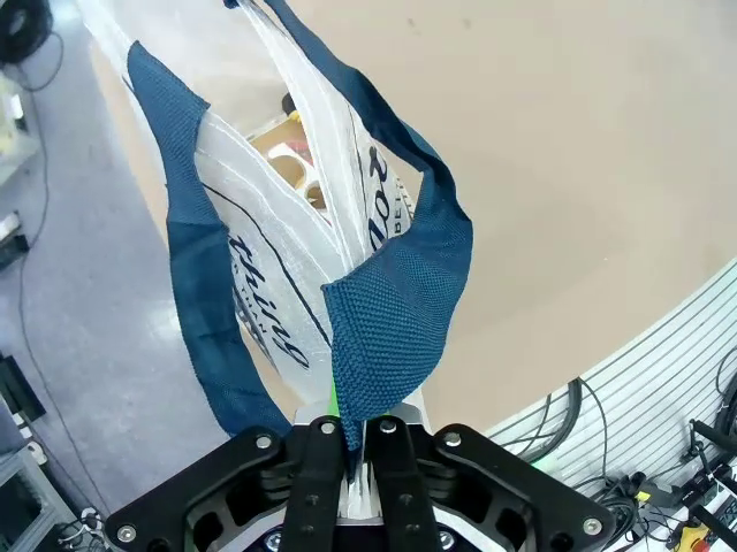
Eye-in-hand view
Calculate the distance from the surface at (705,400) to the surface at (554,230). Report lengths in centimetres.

roughly 67.9 cm

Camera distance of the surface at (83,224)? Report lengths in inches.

roughly 46.6 in

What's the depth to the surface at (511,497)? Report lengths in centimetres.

roughly 8.8 cm

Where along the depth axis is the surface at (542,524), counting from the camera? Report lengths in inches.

roughly 3.0 in

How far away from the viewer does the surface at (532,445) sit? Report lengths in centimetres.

roughly 61.9 cm

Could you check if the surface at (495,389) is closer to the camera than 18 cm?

no

